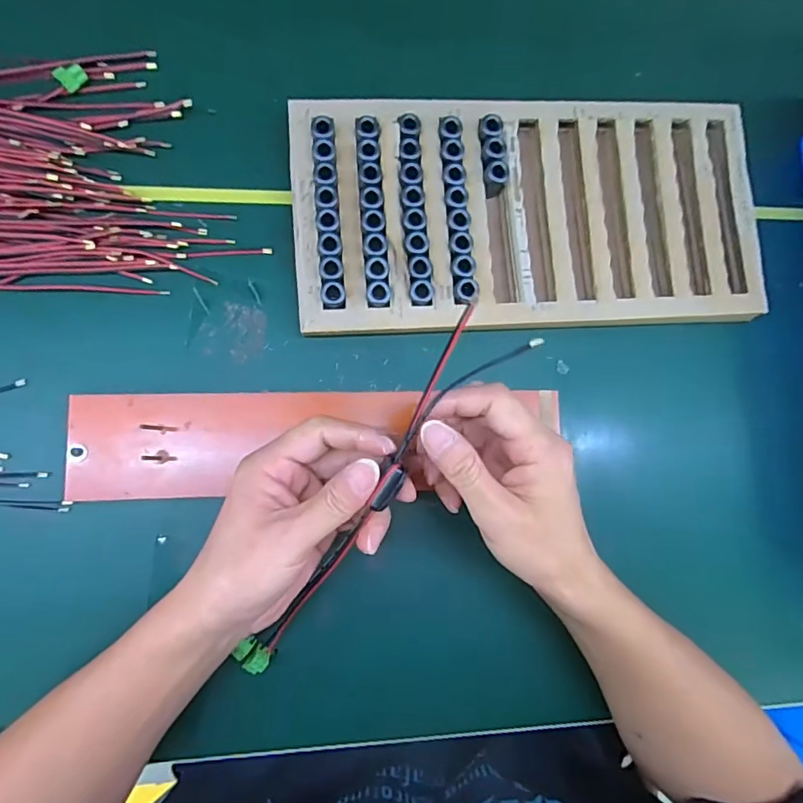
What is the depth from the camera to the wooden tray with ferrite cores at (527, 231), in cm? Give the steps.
Edges: (294, 219), (754, 201)
Physical size across the line of sight ≈ 35.5 cm
Apparent size = √((754 - 294)² + (219 - 201)²) = 460 px
Focal length ≈ 510 px
Depth = focal length × physical size / apparent size = 510 × 35.5 / 460 = 39.4 cm
